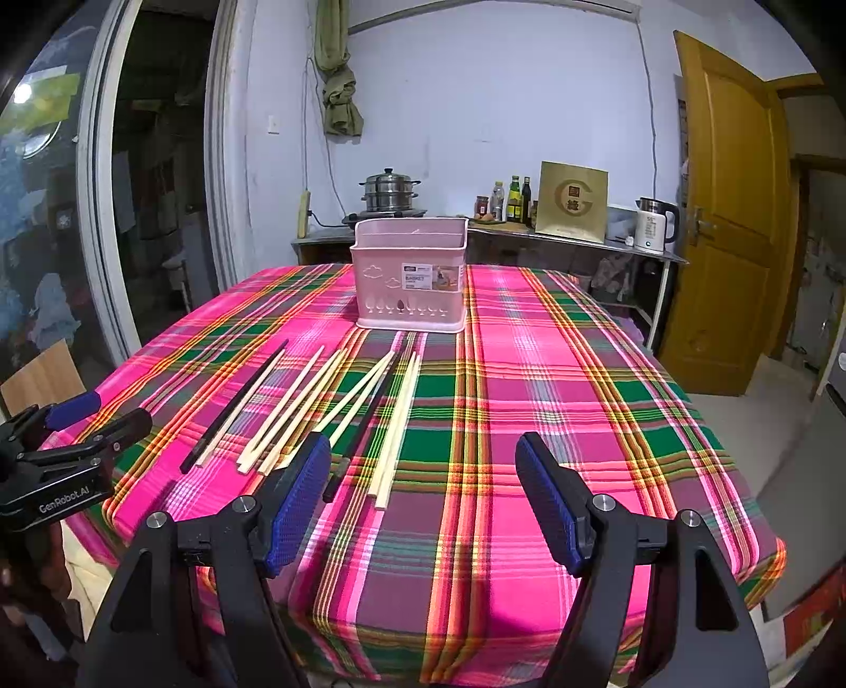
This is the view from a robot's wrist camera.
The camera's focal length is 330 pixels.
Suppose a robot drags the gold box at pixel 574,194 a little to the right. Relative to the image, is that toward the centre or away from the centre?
Away from the centre

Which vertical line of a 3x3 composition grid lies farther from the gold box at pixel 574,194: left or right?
Left

